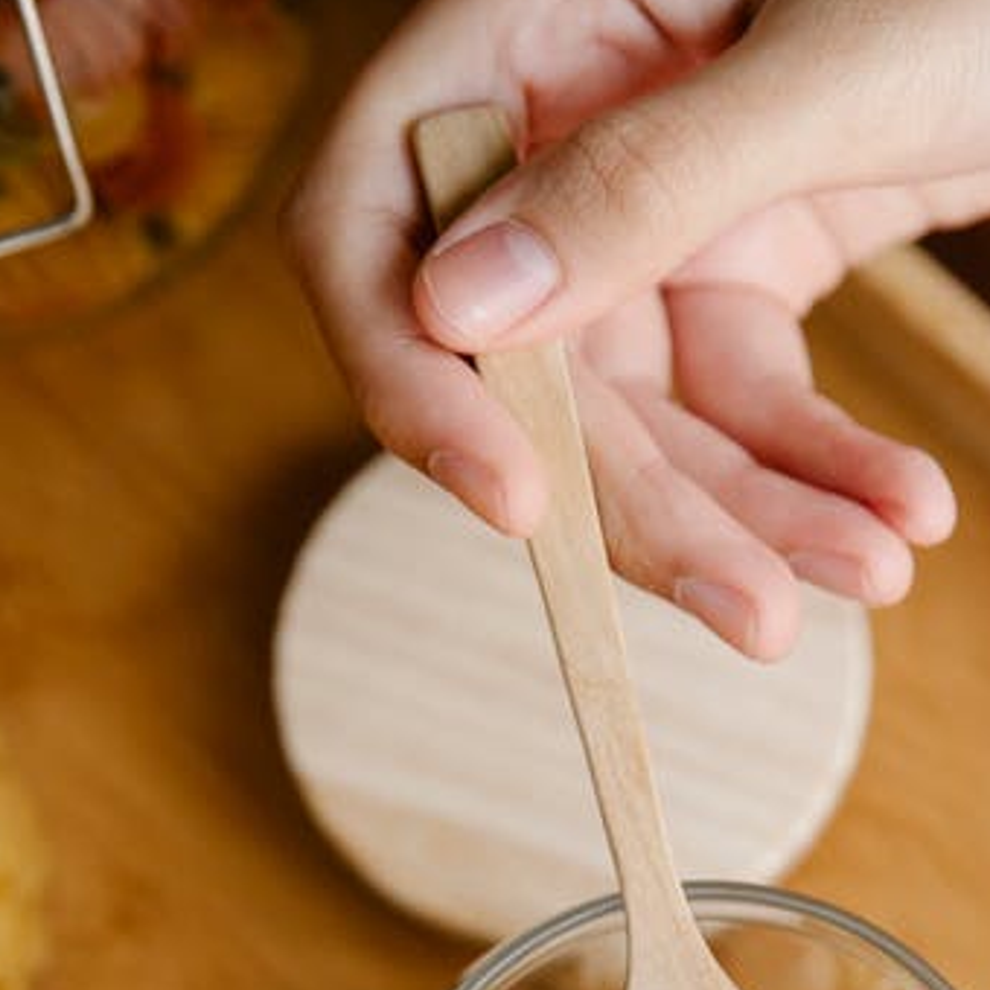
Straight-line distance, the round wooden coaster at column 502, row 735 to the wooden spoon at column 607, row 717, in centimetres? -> 8.0 centimetres.
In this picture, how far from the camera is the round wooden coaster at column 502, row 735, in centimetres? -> 54.7 centimetres.
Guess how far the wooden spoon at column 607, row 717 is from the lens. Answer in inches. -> 18.4 inches.
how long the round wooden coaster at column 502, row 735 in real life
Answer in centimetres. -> 8.5 centimetres.
